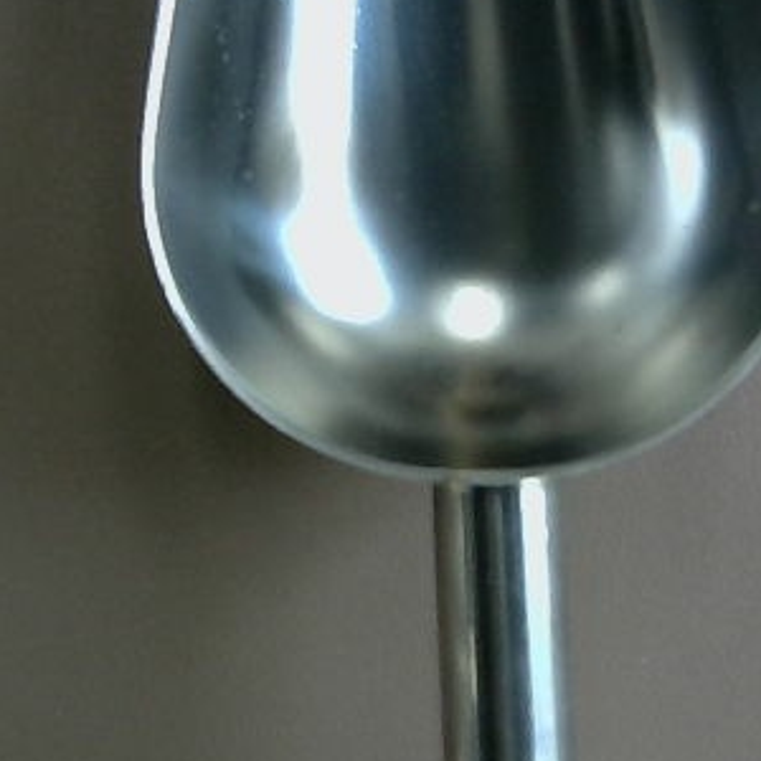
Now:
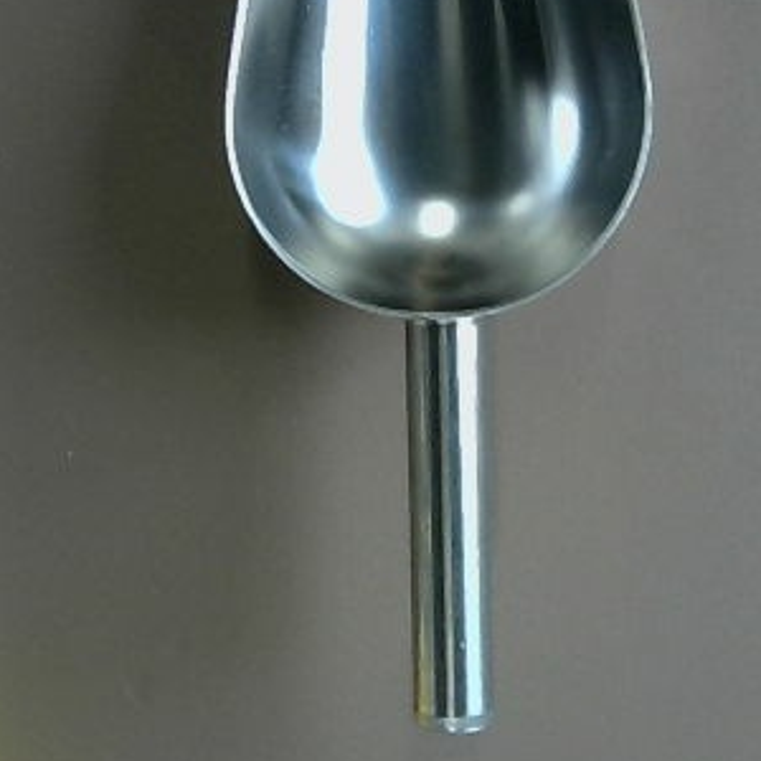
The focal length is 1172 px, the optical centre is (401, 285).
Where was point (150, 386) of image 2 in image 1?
[51, 566]
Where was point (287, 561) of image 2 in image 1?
out of view
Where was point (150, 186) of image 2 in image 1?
[45, 264]
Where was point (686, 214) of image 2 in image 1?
out of view
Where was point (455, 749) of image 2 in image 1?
out of view
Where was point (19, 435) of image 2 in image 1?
out of view
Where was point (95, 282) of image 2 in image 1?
out of view
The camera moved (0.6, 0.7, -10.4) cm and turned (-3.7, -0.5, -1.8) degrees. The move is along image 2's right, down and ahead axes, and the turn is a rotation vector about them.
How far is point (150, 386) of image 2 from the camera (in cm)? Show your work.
In image 1: (51, 566)
Lens distortion: small
Without the rotation = (51, 566) rotated by (3.7, 0.5, 1.8) degrees = (59, 476)
Shift in x = 59 − 150 = -91 px
Pixels from centre = 59 − 401 = -342 px
Depth = (focal length × move right − pixels from centre × move ahead) ÷ shift = (1172 × 0.6 − (-342) × (-10.4)) ÷ (-91) = (703.2 − 3556.8) ÷ (-91) = -2853.6 ÷ (-91) = 31.4 cm
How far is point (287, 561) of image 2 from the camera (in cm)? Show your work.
In image 1: out of view, so can't triangulate
Estimated depth ≈ 32.1 cm
